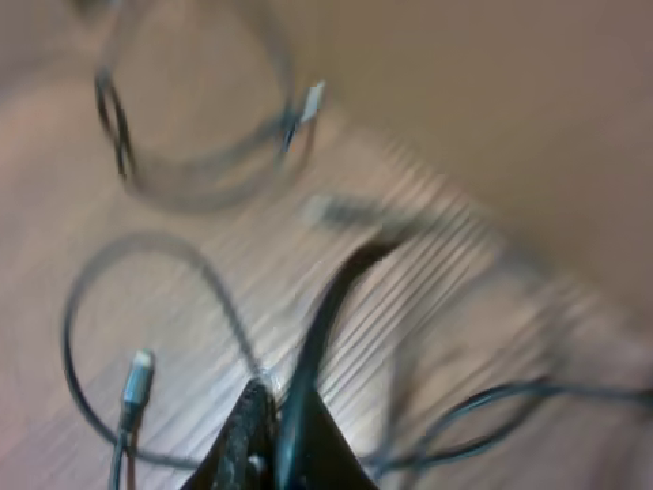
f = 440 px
If you stretched a string from the spot at (615, 353) straight to the spot at (83, 452), how long would it be, in millimeters? Tell me briefly.
Close to 298 mm.
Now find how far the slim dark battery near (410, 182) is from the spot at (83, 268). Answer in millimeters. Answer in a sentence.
I can't tell, because I don't see any slim dark battery.
